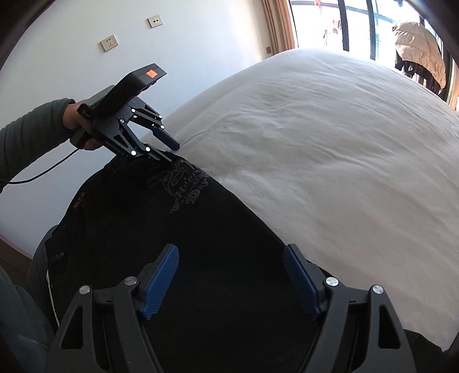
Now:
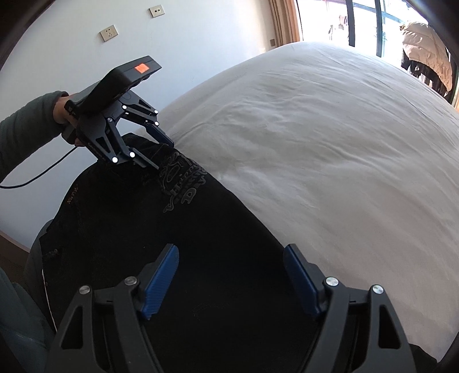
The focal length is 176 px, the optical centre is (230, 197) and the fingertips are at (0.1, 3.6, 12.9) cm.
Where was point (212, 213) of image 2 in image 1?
[215, 212]
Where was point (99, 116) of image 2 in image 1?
[112, 118]
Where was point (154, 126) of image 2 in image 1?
[160, 130]
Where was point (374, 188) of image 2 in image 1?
[371, 189]
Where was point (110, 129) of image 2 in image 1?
[123, 129]
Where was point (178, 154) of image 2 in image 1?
[182, 161]
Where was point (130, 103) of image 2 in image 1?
[137, 107]
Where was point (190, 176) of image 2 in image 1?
[193, 179]
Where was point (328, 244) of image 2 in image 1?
[328, 243]
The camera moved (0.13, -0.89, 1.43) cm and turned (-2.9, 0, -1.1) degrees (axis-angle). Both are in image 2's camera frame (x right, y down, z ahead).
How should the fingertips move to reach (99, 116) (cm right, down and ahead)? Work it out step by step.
Match in image 1: (112, 118)
Lens distortion: noticeable, but triangulation still works here
Without the rotation = (112, 118) rotated by (2.9, 0, 1.1) degrees = (111, 105)
Disparity in x = 111 − 99 = 12 px
Pixels from centre = 111 − 230 = -119 px
Depth = (focal length × move right − pixels from centre × move ahead) / disparity = (176 × 0.13 − (-119) × 1.43) / 12 = (22.88 − (-170.17)) / 12 = 193.05 / 12 = 16.1 cm
Right of the camera ≈ -16.9 cm
Down from the camera ≈ -10.6 cm
From the fingertips = (right, down, depth) − fingertips = (-16.9, -10.6, 16.1) − (0.1, 3.6, 12.9) = (-17.0, -14.2, 3.2) cm
Between the fingers? no
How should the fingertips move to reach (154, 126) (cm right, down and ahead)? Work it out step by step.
Match in image 1: (160, 130)
Lens distortion: too large to triangulate
Depth by eye ≈ 24.0 cm
Right of the camera ≈ -12.0 cm
Down from the camera ≈ -11.1 cm
From the fingertips = (right, down, depth) − fingertips = (-12.0, -11.1, 24.0) − (0.1, 3.6, 12.9) = (-12.1, -14.7, 11.1) cm
Between the fingers? no
